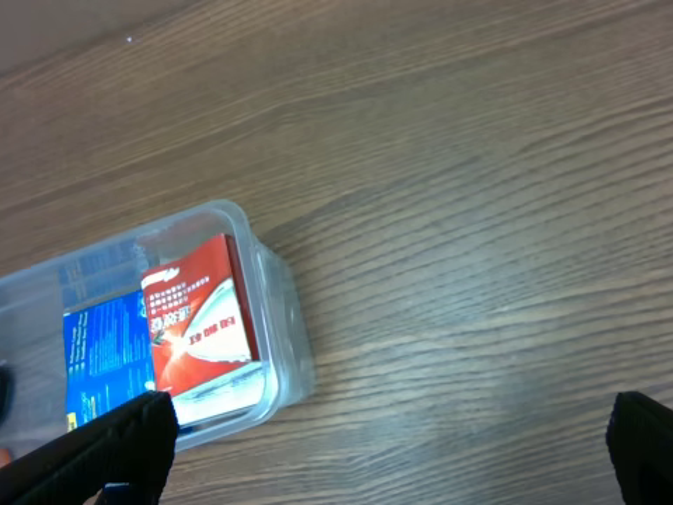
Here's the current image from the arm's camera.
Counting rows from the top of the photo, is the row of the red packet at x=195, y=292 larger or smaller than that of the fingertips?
smaller
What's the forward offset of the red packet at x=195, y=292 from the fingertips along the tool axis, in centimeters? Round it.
roughly 18cm
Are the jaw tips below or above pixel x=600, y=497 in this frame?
above
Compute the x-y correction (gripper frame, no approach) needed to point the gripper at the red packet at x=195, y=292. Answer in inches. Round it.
left 5in / down 3in
